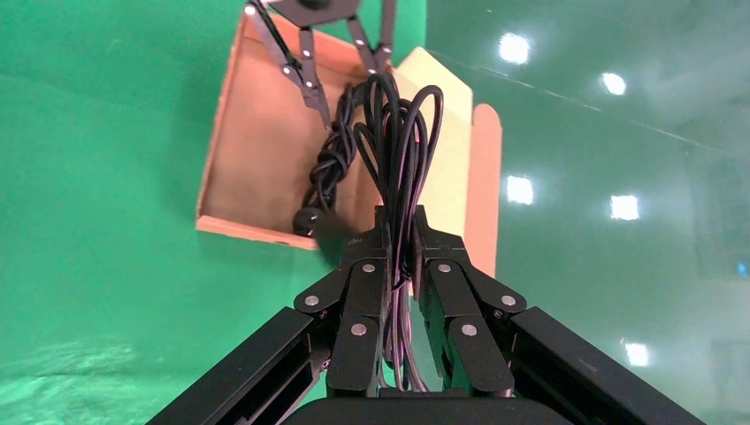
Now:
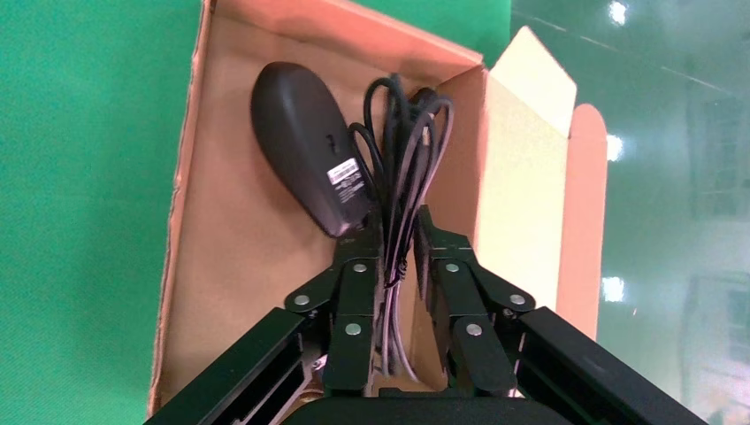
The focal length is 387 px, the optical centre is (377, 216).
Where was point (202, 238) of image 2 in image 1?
[231, 144]
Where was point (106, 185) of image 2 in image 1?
[187, 112]
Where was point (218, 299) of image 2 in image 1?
[237, 177]
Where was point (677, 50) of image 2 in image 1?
[567, 80]
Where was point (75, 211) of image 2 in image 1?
[171, 121]
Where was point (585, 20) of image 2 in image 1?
[487, 55]
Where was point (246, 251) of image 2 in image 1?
[254, 155]
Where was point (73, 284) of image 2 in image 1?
[167, 156]
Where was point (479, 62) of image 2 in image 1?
[389, 63]
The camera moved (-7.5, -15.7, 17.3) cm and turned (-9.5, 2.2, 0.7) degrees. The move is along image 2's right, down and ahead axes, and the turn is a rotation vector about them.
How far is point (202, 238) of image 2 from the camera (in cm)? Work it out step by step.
Same point in image 1: (231, 144)
Lens distortion: small
With the camera's turn undone = (231, 144) rotated by (9.5, -2.2, -0.7) degrees = (205, 75)
Shift in y = 75 - 238 = -163 px
Pixels from centre = 75 - 216 = -141 px
Depth = (focal length * move down - pixels from centre * move ahead) / shift = (387 * (-15.7) - (-141) * 17.3) / (-163) = (-6075.9 - (-2439.3)) / (-163) = -3636.6 / (-163) = 22.3 cm
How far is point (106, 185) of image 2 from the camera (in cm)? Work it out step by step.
Same point in image 1: (187, 112)
Lens distortion: small
With the camera's turn undone = (187, 112) rotated by (9.5, -2.2, -0.7) degrees = (154, 39)
Shift in y = 39 - 185 = -146 px
Pixels from centre = 39 - 216 = -177 px
Depth = (focal length * move down - pixels from centre * move ahead) / shift = (387 * (-15.7) - (-177) * 17.3) / (-146) = (-6075.9 - (-3062.1)) / (-146) = -3013.8 / (-146) = 20.6 cm
